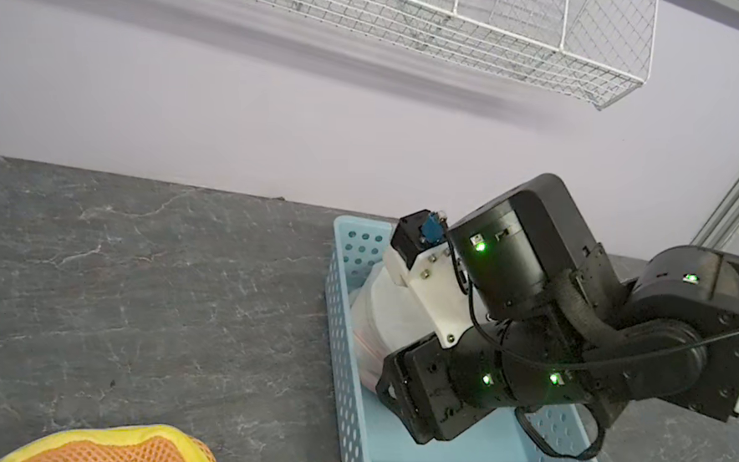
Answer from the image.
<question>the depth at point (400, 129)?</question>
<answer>0.731 metres</answer>
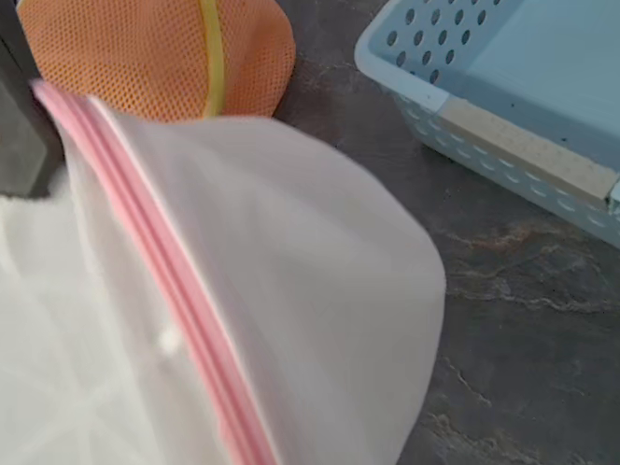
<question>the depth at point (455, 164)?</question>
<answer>0.377 metres</answer>
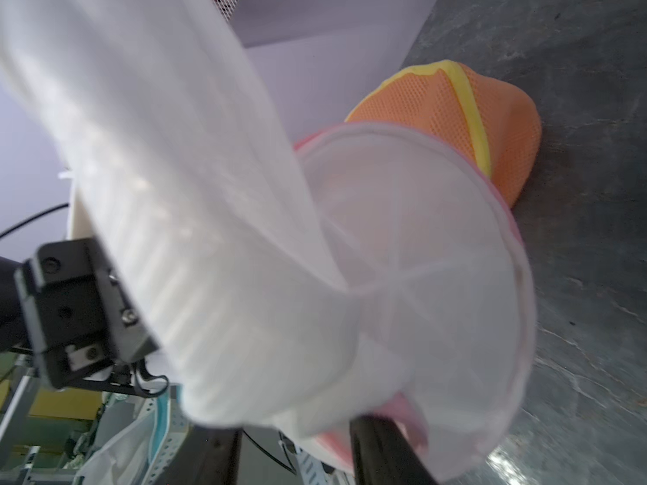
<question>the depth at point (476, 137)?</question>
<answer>0.239 metres</answer>
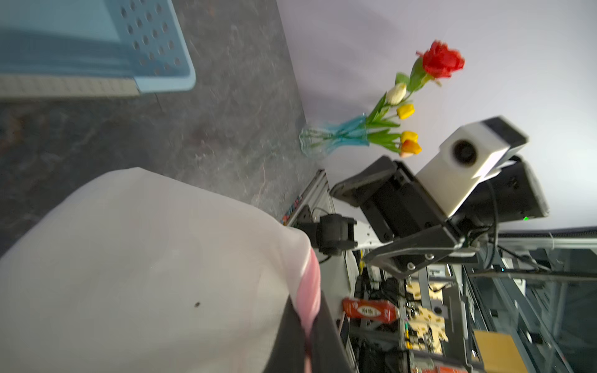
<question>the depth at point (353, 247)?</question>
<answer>0.444 metres</answer>
